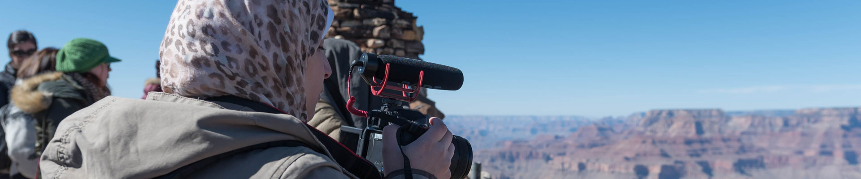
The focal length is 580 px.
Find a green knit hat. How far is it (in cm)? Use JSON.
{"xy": [83, 56], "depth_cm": 250.7}
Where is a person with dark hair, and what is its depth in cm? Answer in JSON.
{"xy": [64, 87], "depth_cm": 238.5}
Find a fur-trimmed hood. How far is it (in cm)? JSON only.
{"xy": [44, 91], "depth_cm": 235.7}
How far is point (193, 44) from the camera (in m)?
1.135
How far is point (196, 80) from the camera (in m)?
1.125
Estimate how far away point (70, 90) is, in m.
2.387
